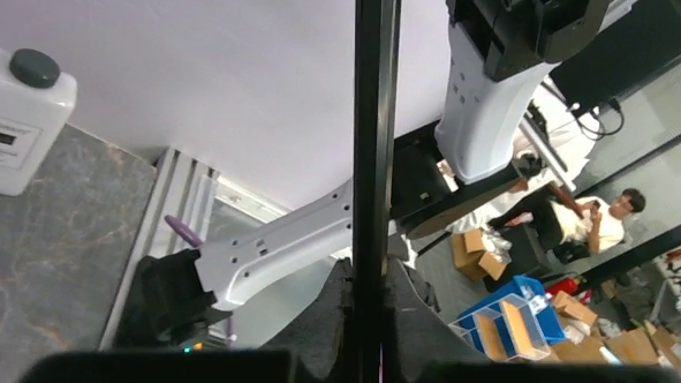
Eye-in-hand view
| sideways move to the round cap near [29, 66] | 0.301 m left |
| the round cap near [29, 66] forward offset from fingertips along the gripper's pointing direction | 0.269 m |
